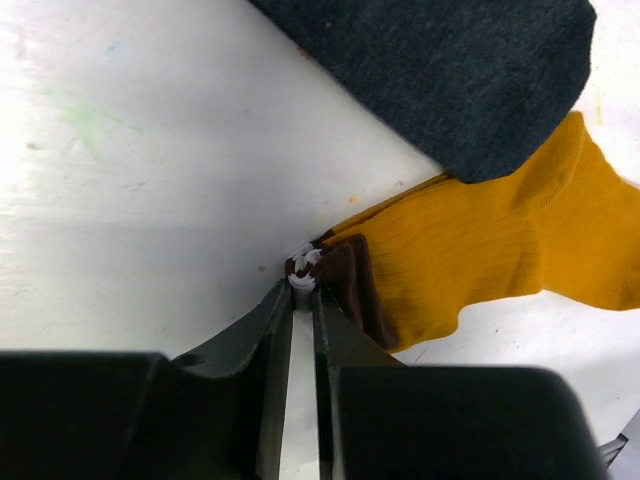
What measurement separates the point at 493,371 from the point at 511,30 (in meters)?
0.146

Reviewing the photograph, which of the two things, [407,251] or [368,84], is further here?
[407,251]

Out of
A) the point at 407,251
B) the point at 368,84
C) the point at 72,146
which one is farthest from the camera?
the point at 407,251

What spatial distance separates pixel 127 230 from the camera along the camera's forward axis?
11.9cm

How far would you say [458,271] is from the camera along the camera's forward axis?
0.624ft

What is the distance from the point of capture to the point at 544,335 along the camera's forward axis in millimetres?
285

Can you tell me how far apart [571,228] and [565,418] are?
0.746 ft

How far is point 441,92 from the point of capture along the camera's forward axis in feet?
0.454

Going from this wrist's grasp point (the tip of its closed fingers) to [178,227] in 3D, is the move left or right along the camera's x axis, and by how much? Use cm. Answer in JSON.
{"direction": "left", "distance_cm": 3.9}

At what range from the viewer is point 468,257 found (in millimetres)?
189

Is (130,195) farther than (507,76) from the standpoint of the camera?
No

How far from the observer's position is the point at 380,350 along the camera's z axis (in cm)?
8.3

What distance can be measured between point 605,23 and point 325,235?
0.151 meters

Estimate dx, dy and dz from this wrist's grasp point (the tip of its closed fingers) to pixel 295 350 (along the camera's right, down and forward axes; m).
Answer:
(-0.005, 0.031, 0.027)

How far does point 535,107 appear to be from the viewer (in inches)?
5.89

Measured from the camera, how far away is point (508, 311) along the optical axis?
245 mm

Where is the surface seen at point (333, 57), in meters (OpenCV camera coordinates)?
(0.004, -0.054, 0.114)

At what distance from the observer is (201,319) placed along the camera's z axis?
14.6 centimetres

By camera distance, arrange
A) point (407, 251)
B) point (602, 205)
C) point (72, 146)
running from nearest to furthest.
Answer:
point (72, 146) < point (407, 251) < point (602, 205)

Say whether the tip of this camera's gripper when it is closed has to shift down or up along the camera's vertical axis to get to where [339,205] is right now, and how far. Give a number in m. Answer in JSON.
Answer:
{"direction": "up", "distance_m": 0.032}

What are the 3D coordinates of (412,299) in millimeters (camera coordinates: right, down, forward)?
(42, 26, 177)

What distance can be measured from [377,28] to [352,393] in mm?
115

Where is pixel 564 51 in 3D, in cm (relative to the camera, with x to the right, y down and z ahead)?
(9.3, -7.2, 14.7)

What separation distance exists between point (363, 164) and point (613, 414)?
1.767ft

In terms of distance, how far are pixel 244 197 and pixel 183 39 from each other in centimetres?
4.9

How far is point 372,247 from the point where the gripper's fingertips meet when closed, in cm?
3.3
